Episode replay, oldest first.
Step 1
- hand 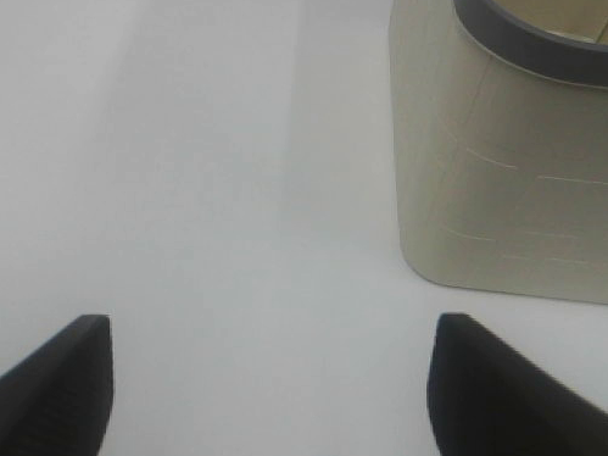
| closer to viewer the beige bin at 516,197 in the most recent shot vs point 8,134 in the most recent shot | the beige bin at 516,197 in the most recent shot |
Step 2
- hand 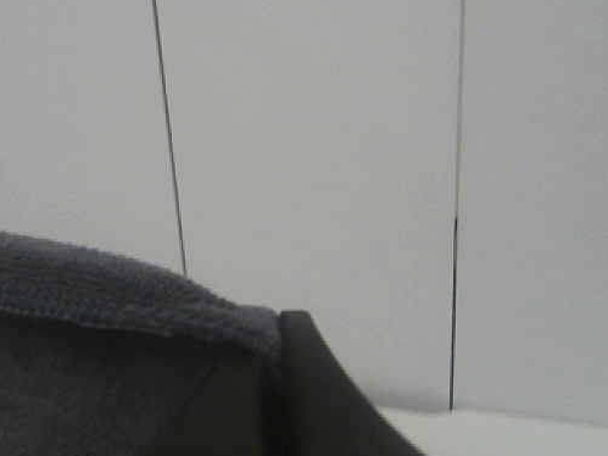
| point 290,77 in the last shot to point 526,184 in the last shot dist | 31.5 centimetres |
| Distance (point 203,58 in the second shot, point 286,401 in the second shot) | 74.9 centimetres |
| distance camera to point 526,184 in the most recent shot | 74.1 centimetres |
